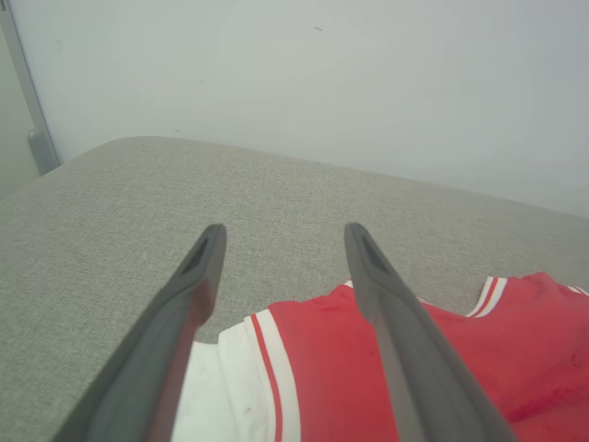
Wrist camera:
[request] Work out which of the point at (324, 190) and the point at (408, 115) is closer to the camera.
[reply] The point at (324, 190).
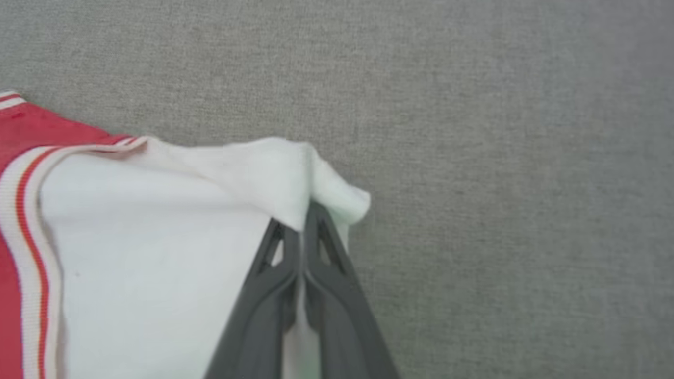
[request] Work out which of the point at (583, 287) and the point at (492, 106) is closer to the camera.
[reply] The point at (583, 287).
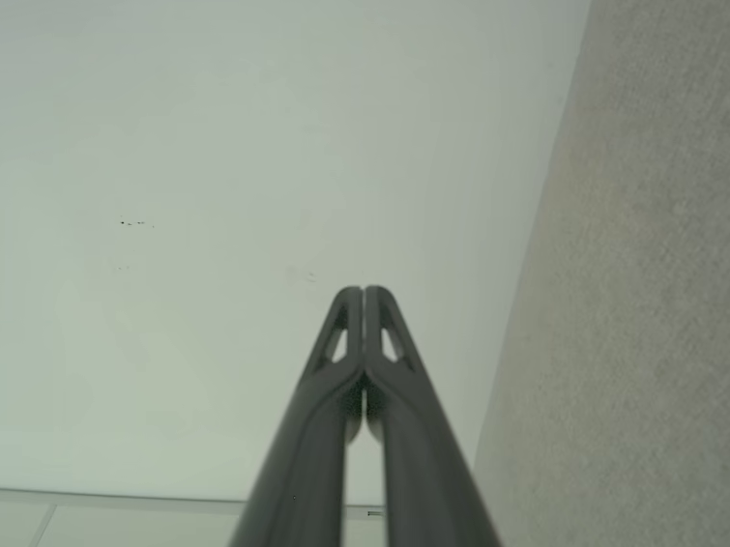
[request] Work out which of the point at (244, 266) and the point at (603, 369) is closer to the camera.
[reply] The point at (603, 369).
